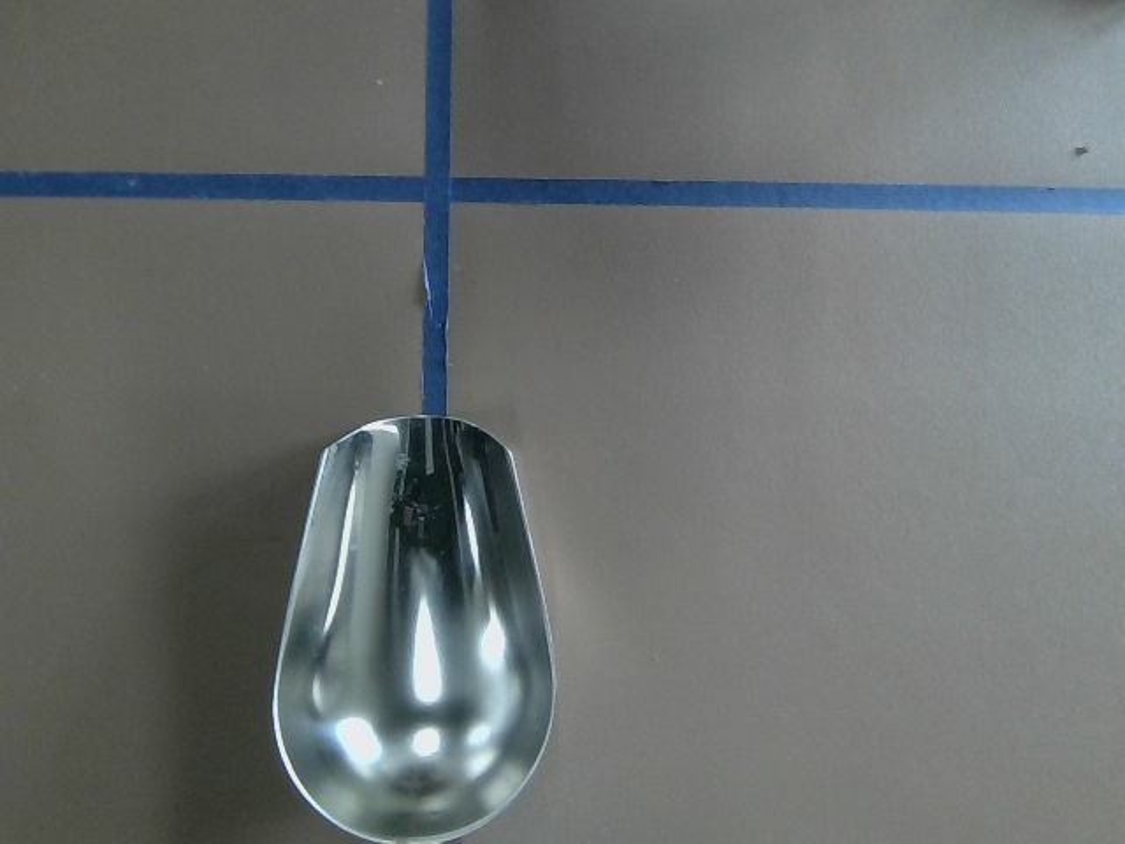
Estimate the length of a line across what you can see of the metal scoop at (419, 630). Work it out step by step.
Physical span ≈ 9.5 cm
Edge pixels: (283, 630), (547, 630)
Span in pixels = 547 - 283 = 264 px
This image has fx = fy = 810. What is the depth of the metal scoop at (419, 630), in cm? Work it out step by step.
Distance from the camera = focal length · physical span / span in pixels = 810 · 9.5 / 264 = 29.1 cm
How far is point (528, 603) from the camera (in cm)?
30.6
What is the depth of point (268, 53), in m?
0.317
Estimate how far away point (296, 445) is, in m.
0.320
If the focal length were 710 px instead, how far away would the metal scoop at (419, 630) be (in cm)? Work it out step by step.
Distance from the camera = focal length · physical span / span in pixels = 710 · 9.5 / 264 = 25.5 cm
